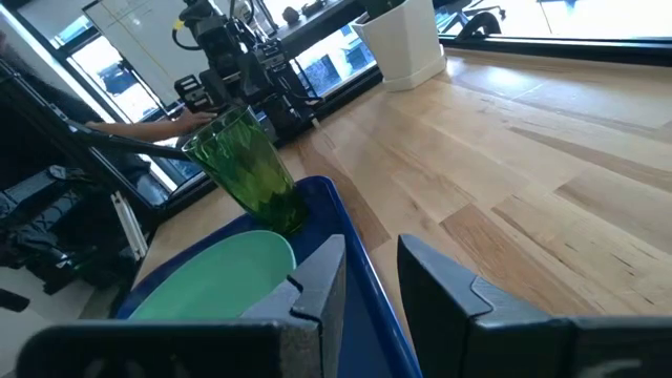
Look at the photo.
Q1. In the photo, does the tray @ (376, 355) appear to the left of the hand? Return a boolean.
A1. False

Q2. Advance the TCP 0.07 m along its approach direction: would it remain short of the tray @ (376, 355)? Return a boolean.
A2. True

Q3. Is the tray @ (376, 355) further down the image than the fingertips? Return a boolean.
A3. True.

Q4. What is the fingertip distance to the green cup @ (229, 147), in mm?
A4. 316 mm.

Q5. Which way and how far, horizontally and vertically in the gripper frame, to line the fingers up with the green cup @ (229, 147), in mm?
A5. Left: 138 mm, down: 34 mm.

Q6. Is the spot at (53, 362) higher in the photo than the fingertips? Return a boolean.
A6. False.

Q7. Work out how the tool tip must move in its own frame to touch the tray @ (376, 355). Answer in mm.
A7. Right: 16 mm, down: 152 mm, forward: 101 mm.

